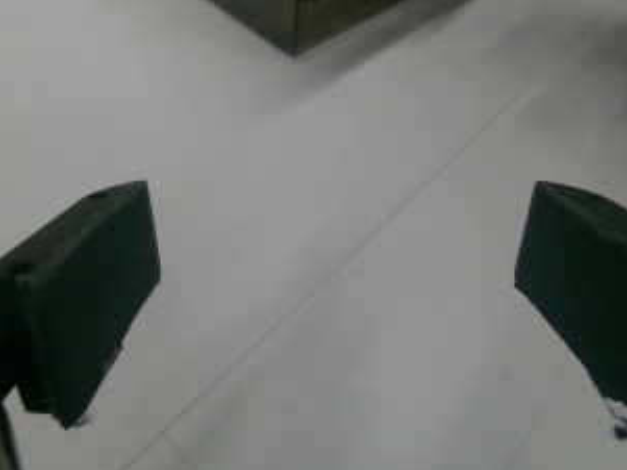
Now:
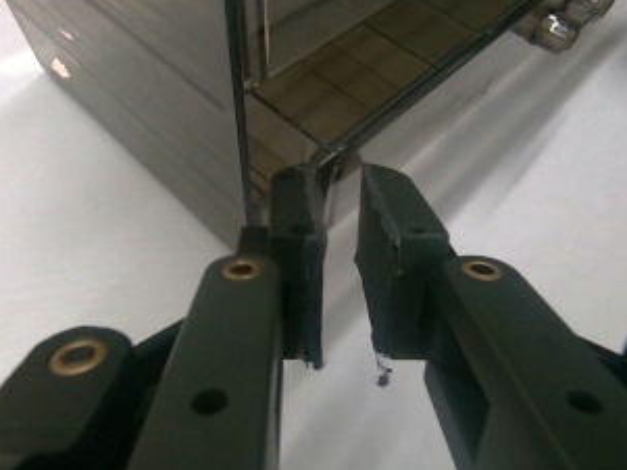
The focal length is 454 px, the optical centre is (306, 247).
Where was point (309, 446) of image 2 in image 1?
[324, 126]
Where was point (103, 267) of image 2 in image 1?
[204, 51]
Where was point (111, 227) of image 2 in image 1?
[206, 36]
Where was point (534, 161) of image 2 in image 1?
[455, 27]
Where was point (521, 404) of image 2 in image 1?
on the gripper
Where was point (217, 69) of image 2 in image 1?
out of view
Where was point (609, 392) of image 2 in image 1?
on the gripper
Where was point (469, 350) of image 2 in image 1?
on the gripper
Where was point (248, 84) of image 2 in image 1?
out of view
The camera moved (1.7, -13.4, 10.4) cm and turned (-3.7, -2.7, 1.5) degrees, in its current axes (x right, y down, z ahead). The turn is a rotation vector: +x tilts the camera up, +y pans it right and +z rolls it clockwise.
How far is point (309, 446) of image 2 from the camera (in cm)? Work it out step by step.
In image 1: (324, 126)
Lens distortion: small
With the camera's turn undone = (324, 126) rotated by (3.7, 2.7, -1.5) degrees = (342, 93)
Parallax in y = 93 − 446 = -353 px
Pixels from centre = 93 − 247 = -154 px
Depth = (focal length × move down − pixels from centre × move ahead) / parallax = (454 × (-13.4) − (-154) × 10.4) / (-353) = (-6083.6 − (-1601.6)) / (-353) = -4482 / (-353) = 12.7 cm
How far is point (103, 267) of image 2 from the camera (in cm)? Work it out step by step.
In image 1: (204, 51)
Lens distortion: small
With the camera's turn undone = (204, 51) rotated by (3.7, 2.7, -1.5) degrees = (218, 20)
Parallax in y = 20 − 267 = -247 px
Pixels from centre = 20 − 247 = -227 px
Depth = (focal length × move down − pixels from centre × move ahead) / parallax = (454 × (-13.4) − (-227) × 10.4) / (-247) = (-6083.6 − (-2360.8)) / (-247) = -3722.8 / (-247) = 15.1 cm
